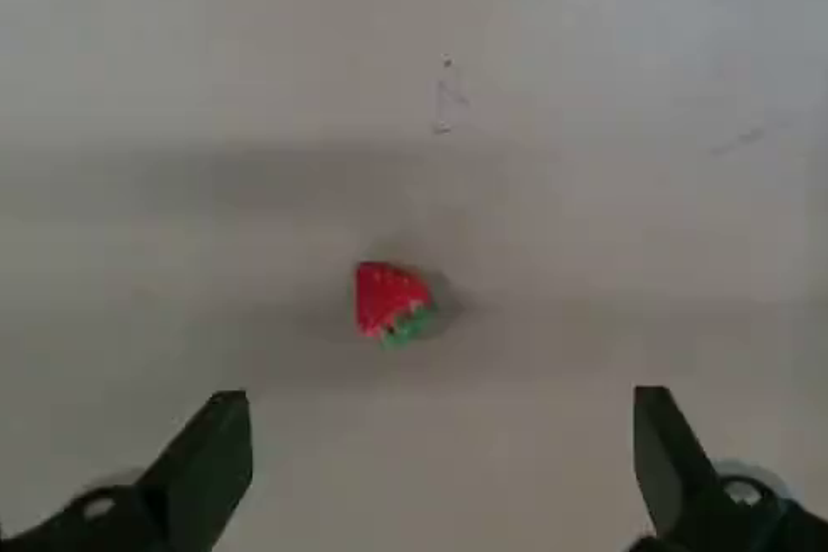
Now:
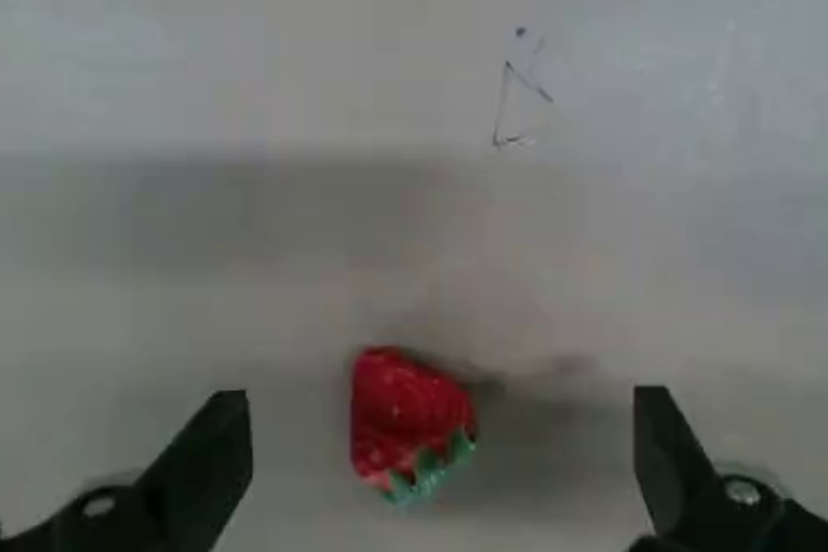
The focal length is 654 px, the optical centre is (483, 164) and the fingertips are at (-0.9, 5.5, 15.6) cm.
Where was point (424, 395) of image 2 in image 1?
[398, 282]
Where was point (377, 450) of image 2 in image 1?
[372, 316]
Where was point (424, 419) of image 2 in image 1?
[400, 297]
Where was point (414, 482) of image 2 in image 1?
[395, 334]
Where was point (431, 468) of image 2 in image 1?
[405, 326]
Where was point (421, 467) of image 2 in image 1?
[399, 325]
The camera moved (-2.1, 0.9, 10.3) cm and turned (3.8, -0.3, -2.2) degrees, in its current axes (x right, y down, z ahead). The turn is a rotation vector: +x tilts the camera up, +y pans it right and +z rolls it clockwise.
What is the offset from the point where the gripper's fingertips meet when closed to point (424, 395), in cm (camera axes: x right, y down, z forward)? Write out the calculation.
In image 1: (398, 282)
Lens distortion: small
Corrected for the turn = (398, 282) rotated by (-3.8, 0.3, 2.2) degrees = (395, 324)
Parallax in y = 324 − 395 = -71 px
Pixels from centre = 324 − 164 = 160 px
Depth = (focal length × move down − pixels from centre × move ahead) ÷ parallax = (654 × 0.9 − 160 × 10.3) ÷ (-71) = (588.6 − 1648) ÷ (-71) = -1059.4 ÷ (-71) = 14.9 cm
Right of the camera = (x − centre x) × depth ÷ focal length = (424 − 483) × 14.9 ÷ 654 = -1.3 cm
Down from the camera = (y − centre y) × depth ÷ focal length = (395 − 164) × 14.9 ÷ 654 = 5.3 cm
Offset = (right, down, depth) − fingertips = (-1.3, 5.3, 14.9) − (-0.9, 5.5, 15.6) = (-0.4, -0.2, -0.7) cm
Is that point where the fingertips would close? yes
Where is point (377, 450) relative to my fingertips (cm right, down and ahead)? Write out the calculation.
In image 1: (372, 316)
Lens distortion: small
Corrected for the turn = (372, 316) rotated by (-3.8, 0.3, 2.2) degrees = (367, 358)
Parallax in y = 358 − 450 = -92 px
Pixels from centre = 358 − 164 = 194 px
Depth = (focal length × move down − pixels from centre × move ahead) ÷ parallax = (654 × 0.9 − 194 × 10.3) ÷ (-92) = (588.6 − 1998.2) ÷ (-92) = -1409.6 ÷ (-92) = 15.3 cm
Right of the camera = (x − centre x) × depth ÷ focal length = (377 − 483) × 15.3 ÷ 654 = -2.5 cm
Down from the camera = (y − centre y) × depth ÷ focal length = (450 − 164) × 15.3 ÷ 654 = 6.7 cm
Offset = (right, down, depth) − fingertips = (-2.5, 6.7, 15.3) − (-0.9, 5.5, 15.6) = (-1.6, 1.2, -0.3) cm
Is that point where the fingertips would close? maybe
